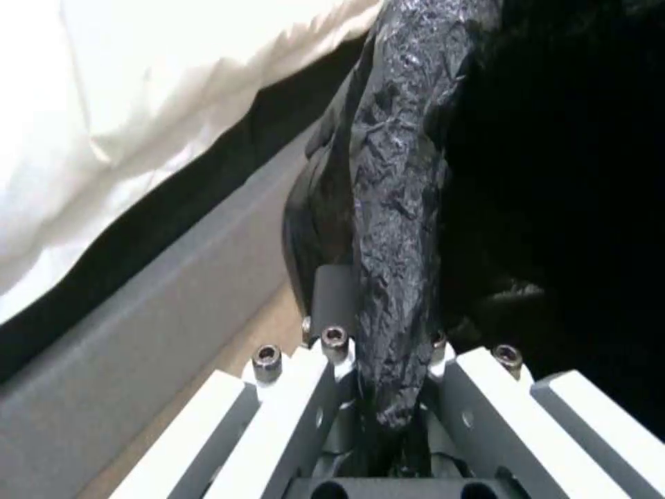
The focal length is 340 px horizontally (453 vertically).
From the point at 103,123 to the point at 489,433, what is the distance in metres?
0.33

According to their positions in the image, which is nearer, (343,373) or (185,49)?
(343,373)

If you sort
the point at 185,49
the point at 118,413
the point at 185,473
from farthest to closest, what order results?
the point at 118,413
the point at 185,49
the point at 185,473

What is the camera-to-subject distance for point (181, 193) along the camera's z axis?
1.434 ft

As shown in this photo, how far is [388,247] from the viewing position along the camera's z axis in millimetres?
97

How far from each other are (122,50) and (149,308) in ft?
0.77

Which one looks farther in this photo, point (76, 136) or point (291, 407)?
point (76, 136)

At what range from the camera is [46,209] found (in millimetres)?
258

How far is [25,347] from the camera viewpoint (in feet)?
1.09

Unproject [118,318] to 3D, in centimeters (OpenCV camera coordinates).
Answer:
(-25.1, 5.6, 39.3)

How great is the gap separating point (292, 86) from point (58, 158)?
1.269 feet

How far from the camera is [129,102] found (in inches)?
11.86

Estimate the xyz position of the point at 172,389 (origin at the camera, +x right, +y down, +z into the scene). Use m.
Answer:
(-0.242, 0.152, 0.503)

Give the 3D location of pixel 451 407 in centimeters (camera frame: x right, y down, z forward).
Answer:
(3.2, 3.2, 9.3)

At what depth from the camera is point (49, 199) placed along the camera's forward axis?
0.849ft

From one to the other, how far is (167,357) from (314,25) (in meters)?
0.42

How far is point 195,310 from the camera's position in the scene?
492 millimetres

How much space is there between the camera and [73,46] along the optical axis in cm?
25.3

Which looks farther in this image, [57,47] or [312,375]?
[57,47]

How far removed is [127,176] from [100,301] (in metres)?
0.13

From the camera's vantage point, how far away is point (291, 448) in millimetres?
75

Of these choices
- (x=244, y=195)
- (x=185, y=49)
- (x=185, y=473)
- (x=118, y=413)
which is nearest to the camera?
(x=185, y=473)

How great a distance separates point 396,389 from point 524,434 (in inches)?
1.27
